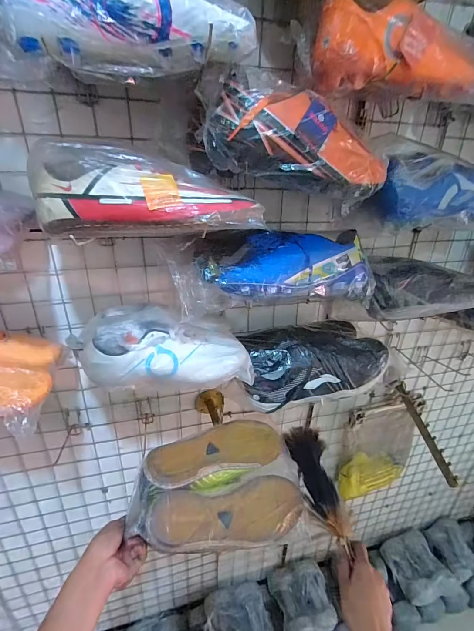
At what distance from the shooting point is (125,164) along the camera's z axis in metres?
0.382

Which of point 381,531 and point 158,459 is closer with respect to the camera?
point 158,459

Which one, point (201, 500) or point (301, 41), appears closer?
point (301, 41)

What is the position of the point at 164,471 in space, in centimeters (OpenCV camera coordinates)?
(-11.2, 24.2, 48.9)

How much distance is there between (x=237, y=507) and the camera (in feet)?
1.631

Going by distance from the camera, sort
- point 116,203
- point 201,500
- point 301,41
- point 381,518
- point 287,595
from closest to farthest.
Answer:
point 116,203, point 301,41, point 201,500, point 287,595, point 381,518

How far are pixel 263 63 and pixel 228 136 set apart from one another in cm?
22.6

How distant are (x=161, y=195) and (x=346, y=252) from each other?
0.292m

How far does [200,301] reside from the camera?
429 millimetres

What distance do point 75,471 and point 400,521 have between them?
1.252m

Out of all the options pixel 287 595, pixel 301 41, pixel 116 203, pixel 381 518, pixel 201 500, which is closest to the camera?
pixel 116 203

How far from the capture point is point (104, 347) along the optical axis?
45.2 centimetres

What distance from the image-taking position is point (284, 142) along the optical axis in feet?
1.257

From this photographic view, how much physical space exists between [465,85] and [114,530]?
2.490 feet

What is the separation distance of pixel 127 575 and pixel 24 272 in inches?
19.18

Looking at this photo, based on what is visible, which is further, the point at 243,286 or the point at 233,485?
the point at 233,485

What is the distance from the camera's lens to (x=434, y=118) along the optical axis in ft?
1.943

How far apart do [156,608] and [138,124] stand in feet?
4.715

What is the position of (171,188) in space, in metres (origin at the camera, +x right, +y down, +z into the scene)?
(-0.078, -0.152, 0.377)

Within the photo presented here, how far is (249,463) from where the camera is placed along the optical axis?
56.5cm

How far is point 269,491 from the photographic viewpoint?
1.718 feet

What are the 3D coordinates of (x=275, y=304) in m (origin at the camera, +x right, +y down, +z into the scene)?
(0.085, -0.024, 0.689)

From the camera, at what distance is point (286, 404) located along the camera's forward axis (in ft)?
1.853
